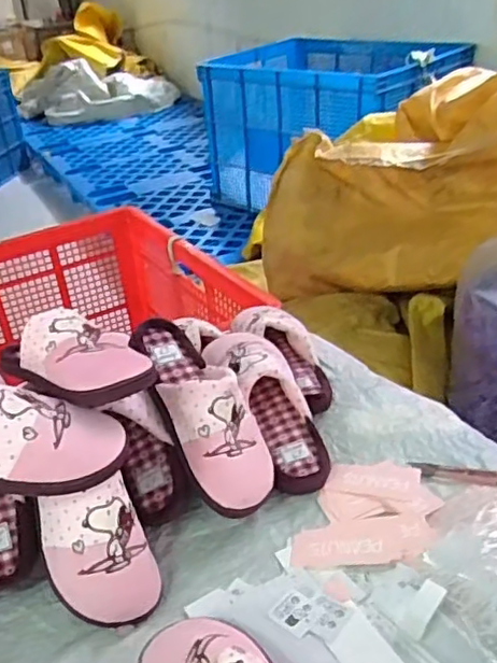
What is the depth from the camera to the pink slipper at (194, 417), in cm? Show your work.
Edge pixels: (159, 318), (255, 511)
Actual span parallel to the image plane ≈ 23.5 cm
Span in pixels = √((255 - 159)² + (511 - 318)²) = 216 px
Focal length ≈ 640 px
Depth = focal length × actual span / span in pixels = 640 × 23.5 / 216 = 69.6 cm
